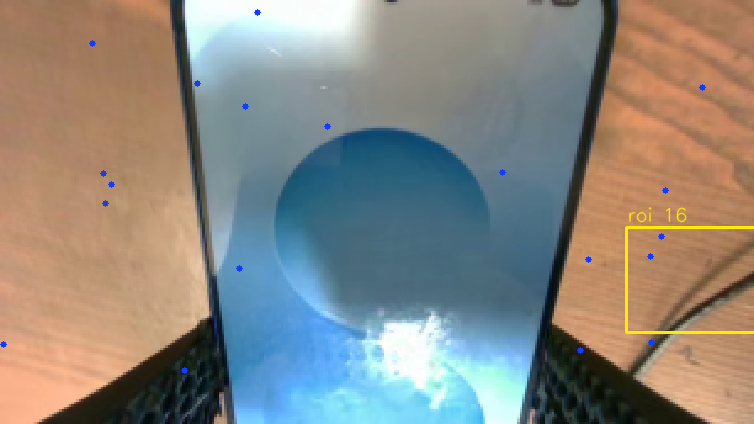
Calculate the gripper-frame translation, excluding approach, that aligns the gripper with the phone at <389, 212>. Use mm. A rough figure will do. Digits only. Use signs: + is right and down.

[3, -38]

